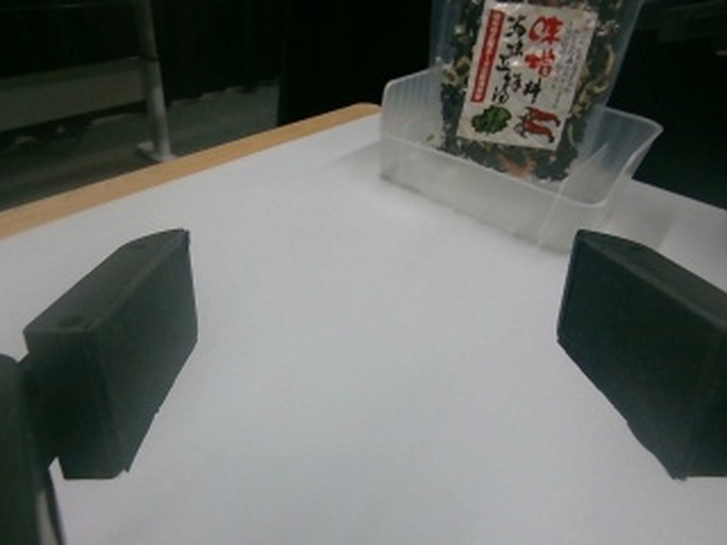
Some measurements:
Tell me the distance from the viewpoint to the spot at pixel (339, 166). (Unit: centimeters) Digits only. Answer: 53.4
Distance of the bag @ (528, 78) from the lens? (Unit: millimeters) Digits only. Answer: 450
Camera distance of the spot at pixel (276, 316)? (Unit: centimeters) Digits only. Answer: 33.1
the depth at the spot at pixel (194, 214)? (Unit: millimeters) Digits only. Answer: 422
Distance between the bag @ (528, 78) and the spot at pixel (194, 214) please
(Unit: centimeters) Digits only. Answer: 32.2
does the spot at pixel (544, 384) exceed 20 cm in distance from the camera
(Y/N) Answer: Y
